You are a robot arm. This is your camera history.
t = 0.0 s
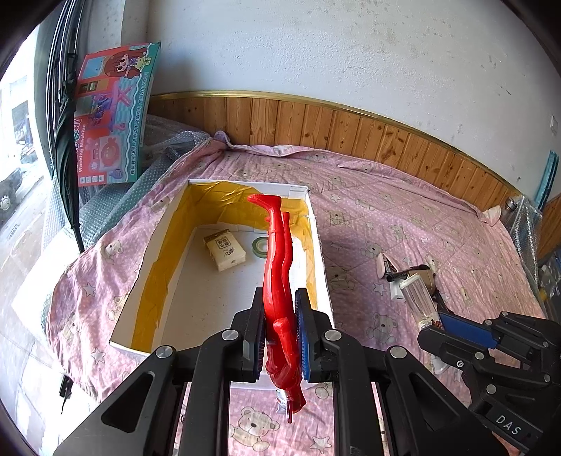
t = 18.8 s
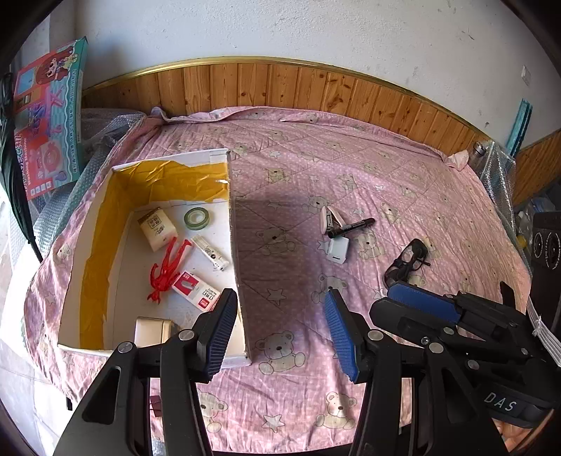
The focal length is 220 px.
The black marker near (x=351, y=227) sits 38 centimetres from the camera.
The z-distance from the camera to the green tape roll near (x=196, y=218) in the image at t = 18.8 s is 38 centimetres.
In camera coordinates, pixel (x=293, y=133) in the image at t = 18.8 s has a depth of 60 centimetres.
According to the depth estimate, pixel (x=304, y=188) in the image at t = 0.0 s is 38 centimetres from the camera.
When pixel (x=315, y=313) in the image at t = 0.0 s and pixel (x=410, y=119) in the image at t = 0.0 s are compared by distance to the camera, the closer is pixel (x=315, y=313) in the image at t = 0.0 s.
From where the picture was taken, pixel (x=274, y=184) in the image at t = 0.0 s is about 38 centimetres away.
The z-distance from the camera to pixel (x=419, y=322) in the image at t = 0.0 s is 12 centimetres.
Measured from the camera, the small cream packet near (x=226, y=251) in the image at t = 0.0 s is 38 centimetres away.
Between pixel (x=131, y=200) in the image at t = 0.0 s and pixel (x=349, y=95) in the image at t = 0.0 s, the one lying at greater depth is pixel (x=349, y=95) in the image at t = 0.0 s.
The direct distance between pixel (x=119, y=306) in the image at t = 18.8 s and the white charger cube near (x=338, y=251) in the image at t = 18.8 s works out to 38 centimetres.
